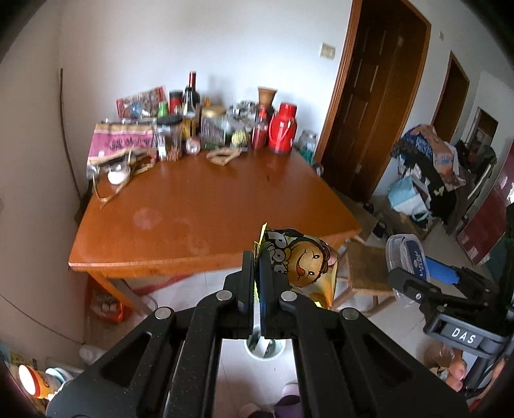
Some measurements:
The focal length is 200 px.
how far between the red thermos jug @ (282, 132) and the brown wooden table @ (206, 206)
Close to 16.0 inches.
Who's farther from the camera here, the pink printed bag @ (120, 145) or the dark wine bottle @ (195, 94)?
The dark wine bottle is the farther one.
How wide is the red thermos jug @ (282, 132), so I know how far to open the claw?
I'd say 4.0 inches.
Estimate the true distance between the dark wine bottle @ (195, 94) and the pink printed bag @ (120, 145).
Around 13.4 inches.
